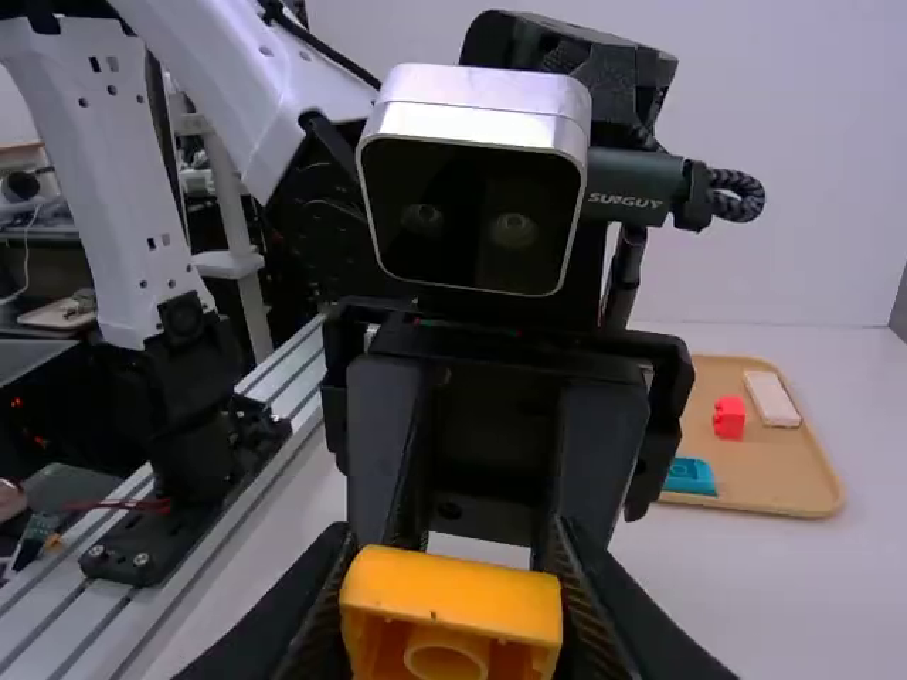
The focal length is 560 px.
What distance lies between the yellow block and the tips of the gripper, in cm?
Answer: roughly 2.1 cm
